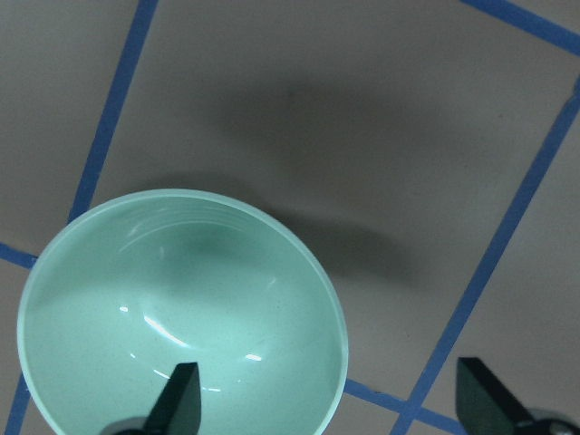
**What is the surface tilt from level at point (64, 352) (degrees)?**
71°

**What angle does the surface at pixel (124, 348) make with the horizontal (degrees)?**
64°

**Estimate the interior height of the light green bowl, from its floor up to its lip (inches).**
2.4 inches

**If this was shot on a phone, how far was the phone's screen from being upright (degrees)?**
79°

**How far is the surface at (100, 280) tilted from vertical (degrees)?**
19°

